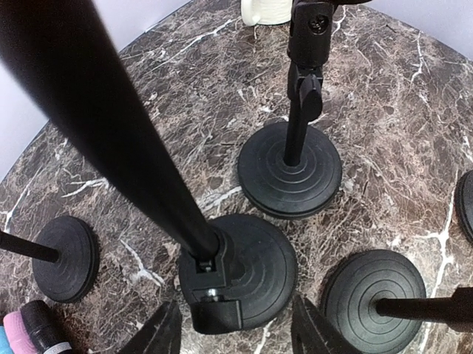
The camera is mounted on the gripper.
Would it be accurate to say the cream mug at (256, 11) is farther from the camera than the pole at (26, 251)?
yes
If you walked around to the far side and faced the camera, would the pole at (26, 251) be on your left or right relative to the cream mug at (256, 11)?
right
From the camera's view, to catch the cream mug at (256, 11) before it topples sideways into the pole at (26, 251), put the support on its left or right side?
left
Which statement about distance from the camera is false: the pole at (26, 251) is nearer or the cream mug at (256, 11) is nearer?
the cream mug is nearer
